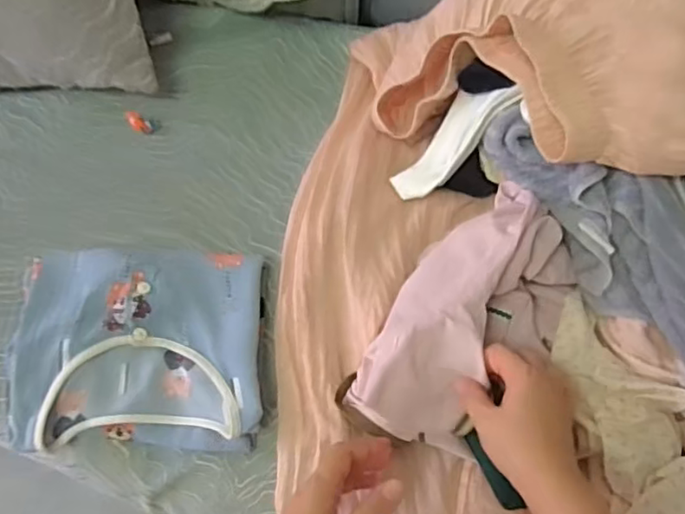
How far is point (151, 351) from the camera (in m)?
0.596
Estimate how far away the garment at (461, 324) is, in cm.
56.9
